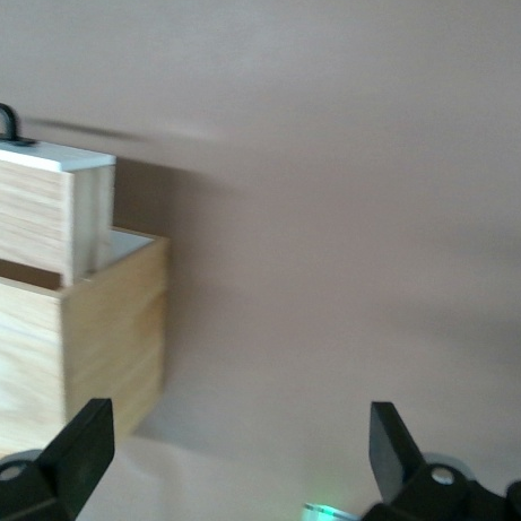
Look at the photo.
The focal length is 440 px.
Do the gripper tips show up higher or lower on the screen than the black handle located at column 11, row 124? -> Lower.
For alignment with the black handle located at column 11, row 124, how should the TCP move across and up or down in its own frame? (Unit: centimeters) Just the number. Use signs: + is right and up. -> [-23.6, 15.0]
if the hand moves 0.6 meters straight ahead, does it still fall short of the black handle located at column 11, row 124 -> No.
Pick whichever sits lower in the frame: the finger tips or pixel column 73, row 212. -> The finger tips.
